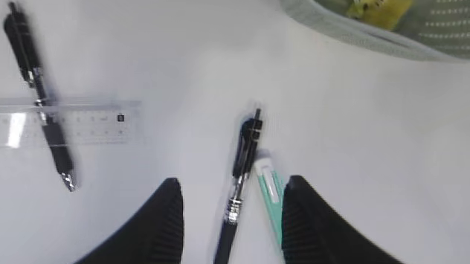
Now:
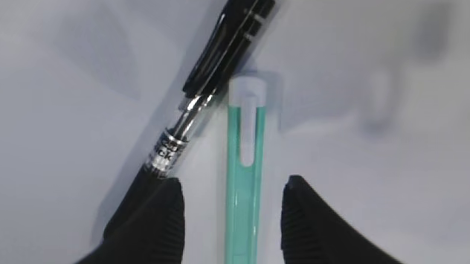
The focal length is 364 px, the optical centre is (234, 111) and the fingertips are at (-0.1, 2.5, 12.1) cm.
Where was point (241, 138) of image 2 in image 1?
[269, 190]
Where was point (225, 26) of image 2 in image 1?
[243, 138]
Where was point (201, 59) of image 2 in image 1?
[236, 157]
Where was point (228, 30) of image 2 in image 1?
[245, 140]
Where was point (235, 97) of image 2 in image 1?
[259, 170]
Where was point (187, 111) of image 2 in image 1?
[238, 184]
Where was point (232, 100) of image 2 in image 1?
[258, 172]
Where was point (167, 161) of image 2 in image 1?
[236, 213]
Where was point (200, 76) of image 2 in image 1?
[239, 166]
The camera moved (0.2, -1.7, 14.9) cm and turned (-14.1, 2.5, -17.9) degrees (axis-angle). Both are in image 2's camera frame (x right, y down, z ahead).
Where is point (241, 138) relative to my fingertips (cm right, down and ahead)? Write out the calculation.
Same point in image 1: (269, 190)
Lens distortion: small, but there's too little parallax to triangulate reliably
Depth ~ 14.7 cm
Right of the camera = (x - centre x) * depth / focal length = (241 - 234) * 14.7 / 364 = 0.3 cm
Down from the camera = (y - centre y) * depth / focal length = (138 - 111) * 14.7 / 364 = 1.1 cm
Offset = (right, down, depth) - fingertips = (0.3, 1.1, 14.7) - (-0.1, 2.5, 12.1) = (0.4, -1.4, 2.6) cm
Is that point where the fingertips would close? no
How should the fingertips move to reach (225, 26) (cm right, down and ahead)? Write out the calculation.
Same point in image 1: (243, 138)
Lens distortion: small
Corrected for the turn = (243, 138) rotated by (14.1, -2.5, 17.9) degrees = (233, 48)
Parallax in y = 48 - 26 = 22 px
Pixels from centre = 48 - 111 = -63 px
Depth = (focal length * move down - pixels from centre * move ahead) / parallax = (364 * (-1.7) - (-63) * 14.9) / 22 = (-618.8 - (-938.7)) / 22 = 319.9 / 22 = 14.5 cm
Right of the camera = (x - centre x) * depth / focal length = (225 - 234) * 14.5 / 364 = -0.4 cm
Down from the camera = (y - centre y) * depth / focal length = (26 - 111) * 14.5 / 364 = -3.4 cm
Offset = (right, down, depth) - fingertips = (-0.4, -3.4, 14.5) - (-0.1, 2.5, 12.1) = (-0.3, -5.9, 2.4) cm
Is that point where the fingertips would close? no
